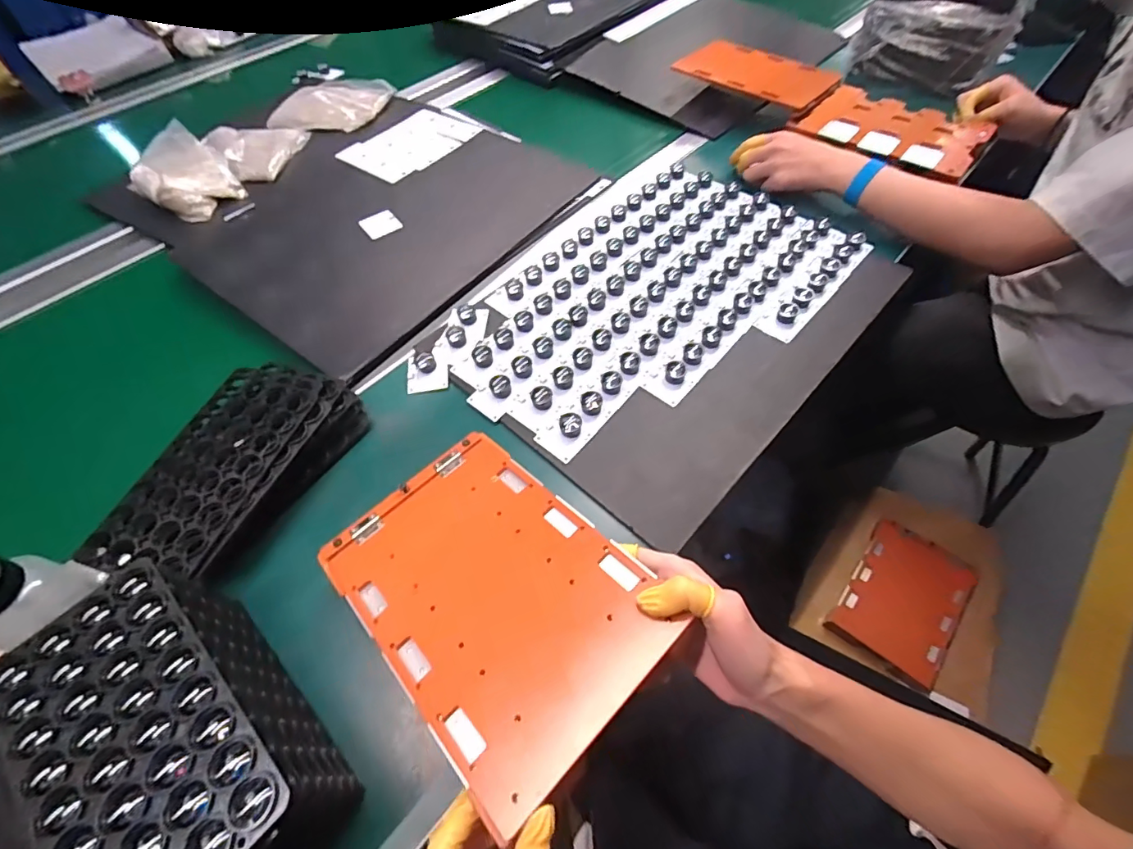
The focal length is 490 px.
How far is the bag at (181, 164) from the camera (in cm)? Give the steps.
Edges: (159, 133), (242, 199)
True span ≈ 15.9 cm
Span in the image = √((242 - 159)² + (199 - 133)²) = 106 px
Distance from the camera = focal length × true span / span in the image = 490 × 15.9 / 106 = 73.5 cm
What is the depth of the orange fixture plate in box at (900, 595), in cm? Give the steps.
Edges: (937, 545), (876, 656)
True span ≈ 22.6 cm
Span in the image = √((937 - 876)² + (656 - 545)²) = 127 px
Distance from the camera = focal length × true span / span in the image = 490 × 22.6 / 127 = 87.2 cm
